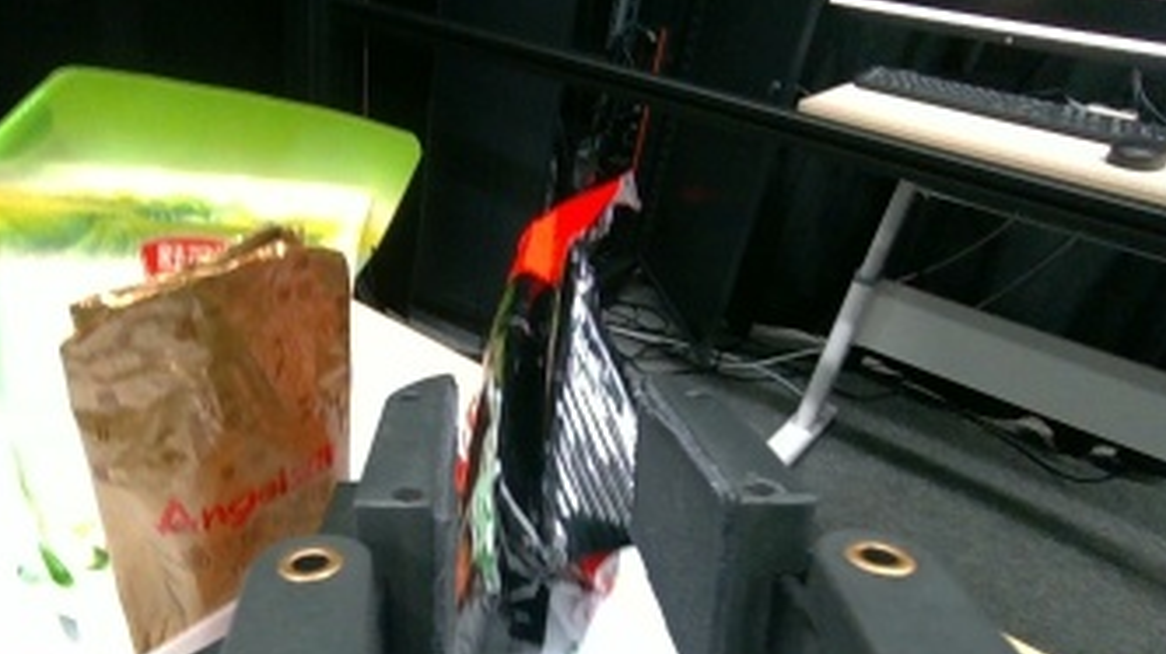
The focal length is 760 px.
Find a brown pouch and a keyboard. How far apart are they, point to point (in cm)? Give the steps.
Brown pouch: pixel (208, 351), depth ≈ 20.7 cm
Keyboard: pixel (1073, 120), depth ≈ 114.1 cm
Difference in the image plane ≈ 104.4 cm
Depth difference = 114.1 - 20.7 = 93.4 cm
Straight-line distance = √(difference in the image plane² + depth difference²) = √(104.4² + 93.4²) = 140.1 cm
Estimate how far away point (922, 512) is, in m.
1.539
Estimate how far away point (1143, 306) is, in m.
1.557
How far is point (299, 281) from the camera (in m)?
0.224
